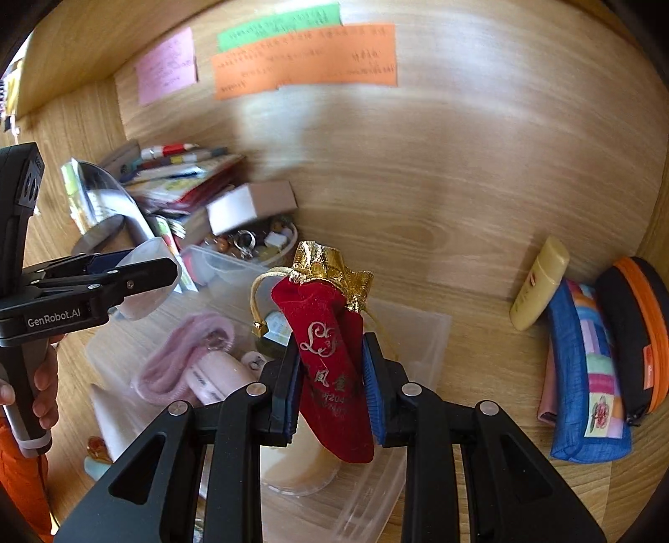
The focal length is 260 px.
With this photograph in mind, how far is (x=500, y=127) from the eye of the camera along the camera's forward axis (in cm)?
15.8

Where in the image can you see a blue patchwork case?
(585, 367)

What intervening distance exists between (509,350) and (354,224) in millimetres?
217

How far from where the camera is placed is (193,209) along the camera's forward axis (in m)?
0.238

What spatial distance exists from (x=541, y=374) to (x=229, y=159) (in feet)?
1.336

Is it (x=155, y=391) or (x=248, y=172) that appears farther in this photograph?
(x=248, y=172)

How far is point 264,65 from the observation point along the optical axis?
0.632ft

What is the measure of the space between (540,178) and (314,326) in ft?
0.782

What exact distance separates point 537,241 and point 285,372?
0.267 meters

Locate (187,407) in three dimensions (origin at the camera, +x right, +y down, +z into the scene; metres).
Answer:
(-0.044, 0.041, 0.064)

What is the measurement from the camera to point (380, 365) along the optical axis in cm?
9.1

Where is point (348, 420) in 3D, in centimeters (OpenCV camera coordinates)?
(0.8, 5.8, 9.2)

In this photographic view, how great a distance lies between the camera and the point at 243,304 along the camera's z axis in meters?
0.279

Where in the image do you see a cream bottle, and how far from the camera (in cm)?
(539, 284), 18.4 cm

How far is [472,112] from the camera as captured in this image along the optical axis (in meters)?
0.162

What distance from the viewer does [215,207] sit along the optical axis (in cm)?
24.7

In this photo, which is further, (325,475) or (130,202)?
(130,202)

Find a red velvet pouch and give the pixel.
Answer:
(330, 359)

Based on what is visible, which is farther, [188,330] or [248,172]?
[248,172]

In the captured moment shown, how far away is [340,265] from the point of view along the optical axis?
0.119 m
